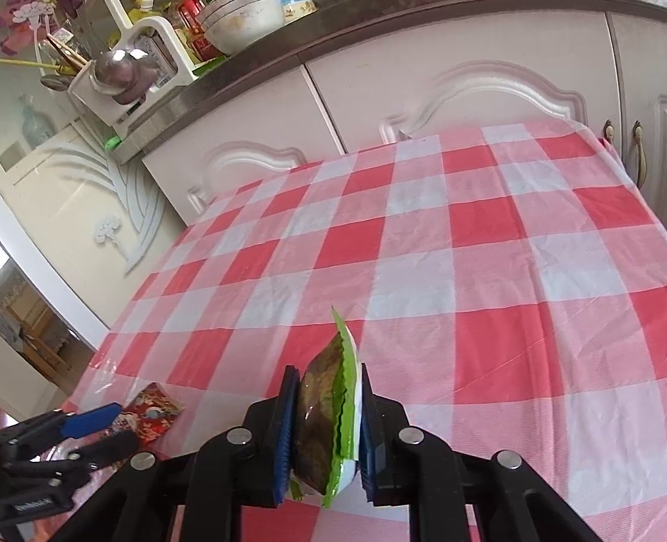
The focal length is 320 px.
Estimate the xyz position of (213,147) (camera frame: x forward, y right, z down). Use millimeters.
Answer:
(489, -201, -213)

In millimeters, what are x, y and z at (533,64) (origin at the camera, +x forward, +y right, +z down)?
(268, 238, -251)

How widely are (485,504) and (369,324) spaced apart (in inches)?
5.45

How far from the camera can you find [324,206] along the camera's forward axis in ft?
1.098

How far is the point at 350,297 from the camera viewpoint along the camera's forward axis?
8.54 inches

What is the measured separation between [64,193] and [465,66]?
71.8 centimetres

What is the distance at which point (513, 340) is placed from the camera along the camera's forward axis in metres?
0.143

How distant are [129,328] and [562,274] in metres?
0.431

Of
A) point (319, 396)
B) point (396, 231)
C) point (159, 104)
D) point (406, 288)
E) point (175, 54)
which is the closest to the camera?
point (319, 396)

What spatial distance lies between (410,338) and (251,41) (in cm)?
44.6

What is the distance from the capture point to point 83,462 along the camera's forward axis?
121 millimetres

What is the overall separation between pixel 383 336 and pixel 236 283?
0.548 ft

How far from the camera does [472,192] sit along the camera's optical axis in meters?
0.249

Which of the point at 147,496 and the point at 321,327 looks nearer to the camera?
the point at 147,496

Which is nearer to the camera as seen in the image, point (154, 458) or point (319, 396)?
point (154, 458)

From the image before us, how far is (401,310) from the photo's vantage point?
19.0 centimetres

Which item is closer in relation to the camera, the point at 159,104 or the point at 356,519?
the point at 356,519

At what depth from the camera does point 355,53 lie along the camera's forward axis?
0.333 meters

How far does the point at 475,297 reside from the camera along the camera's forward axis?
0.173m

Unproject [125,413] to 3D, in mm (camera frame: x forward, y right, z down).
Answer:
(186, -156, 104)

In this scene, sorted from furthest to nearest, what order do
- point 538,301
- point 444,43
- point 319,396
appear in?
point 444,43 > point 538,301 > point 319,396

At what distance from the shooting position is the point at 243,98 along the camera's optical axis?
1.356 feet

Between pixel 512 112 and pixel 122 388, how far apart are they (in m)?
0.539
